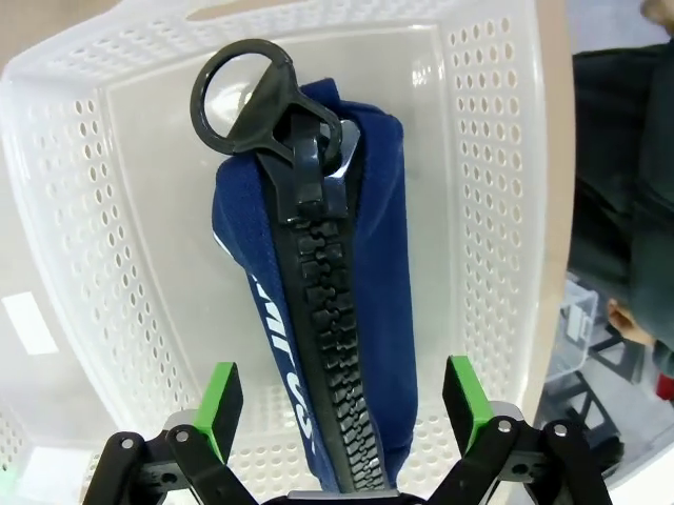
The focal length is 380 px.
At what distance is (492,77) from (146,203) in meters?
0.184

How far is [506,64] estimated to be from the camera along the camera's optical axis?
134 mm

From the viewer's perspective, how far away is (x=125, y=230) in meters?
0.188

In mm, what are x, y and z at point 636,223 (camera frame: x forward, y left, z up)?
(292, -287, 36)

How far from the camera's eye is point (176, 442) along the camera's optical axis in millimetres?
85

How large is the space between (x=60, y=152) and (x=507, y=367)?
0.810 ft

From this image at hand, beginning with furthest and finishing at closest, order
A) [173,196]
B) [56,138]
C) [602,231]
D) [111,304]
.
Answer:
[602,231] → [173,196] → [111,304] → [56,138]

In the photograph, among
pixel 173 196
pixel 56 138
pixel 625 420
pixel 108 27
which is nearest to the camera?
pixel 108 27

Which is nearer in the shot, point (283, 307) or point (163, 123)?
point (283, 307)

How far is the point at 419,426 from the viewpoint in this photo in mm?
257

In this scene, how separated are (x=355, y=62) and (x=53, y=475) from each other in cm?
39.1

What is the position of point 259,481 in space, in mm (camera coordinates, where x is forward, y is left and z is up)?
(234, 58, -156)

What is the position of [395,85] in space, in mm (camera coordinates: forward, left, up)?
(181, -28, 89)

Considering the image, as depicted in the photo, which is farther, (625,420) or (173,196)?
(625,420)

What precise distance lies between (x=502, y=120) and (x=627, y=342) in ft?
4.706

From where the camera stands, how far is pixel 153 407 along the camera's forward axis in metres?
0.190

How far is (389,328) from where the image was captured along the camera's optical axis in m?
0.164

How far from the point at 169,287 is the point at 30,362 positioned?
0.154m

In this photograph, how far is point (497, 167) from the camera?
163 mm

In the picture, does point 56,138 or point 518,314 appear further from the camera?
point 518,314

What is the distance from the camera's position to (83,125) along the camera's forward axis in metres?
0.149

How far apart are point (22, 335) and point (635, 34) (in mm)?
1510

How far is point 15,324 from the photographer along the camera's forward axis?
0.205 metres
